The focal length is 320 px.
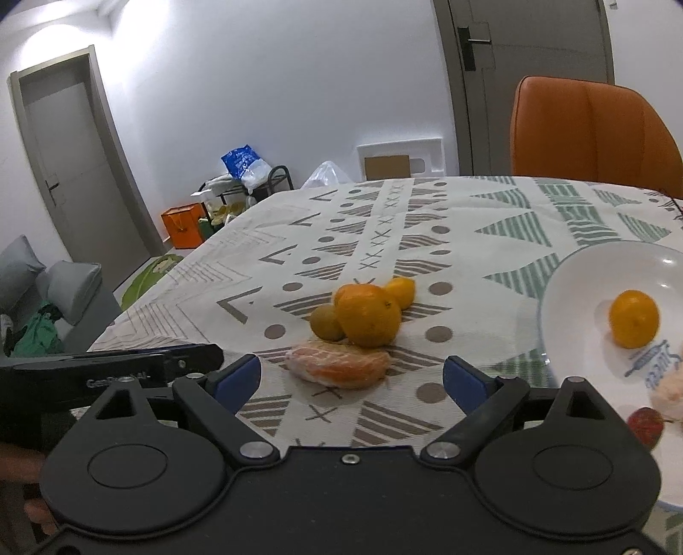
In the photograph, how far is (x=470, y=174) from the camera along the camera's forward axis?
1.526 meters

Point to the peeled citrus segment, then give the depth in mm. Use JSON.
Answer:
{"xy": [340, 367], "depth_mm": 183}

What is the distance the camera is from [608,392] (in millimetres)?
130

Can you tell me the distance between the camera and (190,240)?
231.9 centimetres

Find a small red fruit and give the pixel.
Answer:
(647,423)

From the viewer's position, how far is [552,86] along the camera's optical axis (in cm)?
49.2

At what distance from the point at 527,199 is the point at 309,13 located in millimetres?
1649

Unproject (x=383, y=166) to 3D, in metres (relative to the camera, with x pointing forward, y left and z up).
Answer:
(1.614, -0.174, 0.610)

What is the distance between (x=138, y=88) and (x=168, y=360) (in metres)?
2.713

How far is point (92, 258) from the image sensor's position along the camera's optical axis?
1.874 m

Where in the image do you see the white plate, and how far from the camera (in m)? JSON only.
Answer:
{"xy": [576, 273], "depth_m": 0.176}

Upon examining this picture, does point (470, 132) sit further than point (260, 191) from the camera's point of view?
No

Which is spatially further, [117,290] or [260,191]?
[117,290]

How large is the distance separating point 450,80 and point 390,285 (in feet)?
4.902

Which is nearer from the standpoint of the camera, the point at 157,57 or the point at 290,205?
the point at 290,205

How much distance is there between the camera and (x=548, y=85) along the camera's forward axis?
1.619 ft

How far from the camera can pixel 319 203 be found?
1.506 ft

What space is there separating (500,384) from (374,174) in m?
1.681

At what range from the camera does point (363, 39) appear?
1.260m

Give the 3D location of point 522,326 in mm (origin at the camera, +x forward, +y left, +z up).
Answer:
(192, -116, -30)
